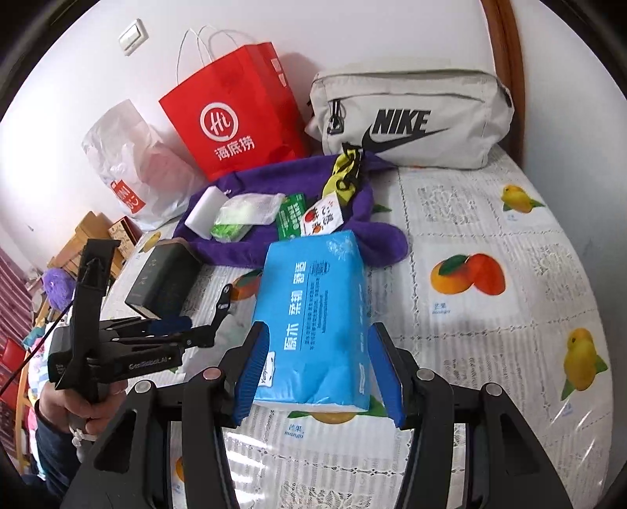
Please determine how far apart the surface at (521, 320) and the surface at (459, 83) are.
=> 343 millimetres.
I'm checking: the surface at (501, 349) further than 70 millimetres from the camera?
=> Yes.
Camera-to-surface at (332, 102) range?
=> 341 millimetres.
